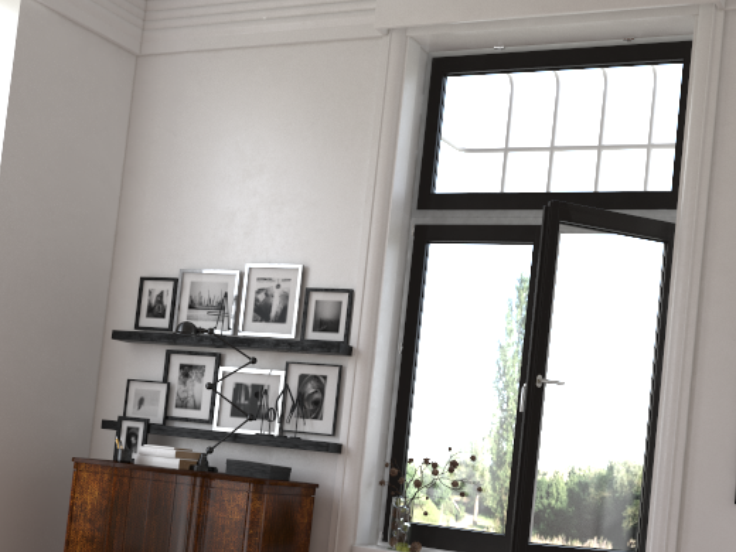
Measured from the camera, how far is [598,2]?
6292 millimetres

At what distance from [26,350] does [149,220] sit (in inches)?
43.9

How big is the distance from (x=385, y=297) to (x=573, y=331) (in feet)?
3.76

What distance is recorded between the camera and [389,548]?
255 inches

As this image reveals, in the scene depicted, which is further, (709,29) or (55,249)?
(55,249)

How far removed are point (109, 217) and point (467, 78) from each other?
2.28m

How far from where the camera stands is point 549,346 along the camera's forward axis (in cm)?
598

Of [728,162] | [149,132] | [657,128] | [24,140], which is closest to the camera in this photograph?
[728,162]

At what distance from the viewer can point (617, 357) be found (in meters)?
6.11

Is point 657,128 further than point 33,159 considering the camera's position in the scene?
No

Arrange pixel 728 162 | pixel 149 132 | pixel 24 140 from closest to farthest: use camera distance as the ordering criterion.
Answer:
1. pixel 728 162
2. pixel 24 140
3. pixel 149 132

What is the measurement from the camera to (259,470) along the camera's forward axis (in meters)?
6.44

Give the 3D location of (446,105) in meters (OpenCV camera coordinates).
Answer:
(0.43, -0.94, 7.06)

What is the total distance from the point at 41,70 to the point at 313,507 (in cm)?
284

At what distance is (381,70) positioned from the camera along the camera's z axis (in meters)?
6.92

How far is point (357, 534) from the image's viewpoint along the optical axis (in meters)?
6.53

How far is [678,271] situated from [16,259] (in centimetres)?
350

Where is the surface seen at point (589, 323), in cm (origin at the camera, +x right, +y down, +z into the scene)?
(107, 23, 607)

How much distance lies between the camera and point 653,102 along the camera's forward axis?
6522 mm

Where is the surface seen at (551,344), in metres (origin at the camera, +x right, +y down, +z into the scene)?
(0.87, 0.33, 5.99)

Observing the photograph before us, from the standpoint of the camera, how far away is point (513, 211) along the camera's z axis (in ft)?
22.1

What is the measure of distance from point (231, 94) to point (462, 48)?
1368 mm

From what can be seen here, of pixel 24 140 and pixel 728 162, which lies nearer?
pixel 728 162
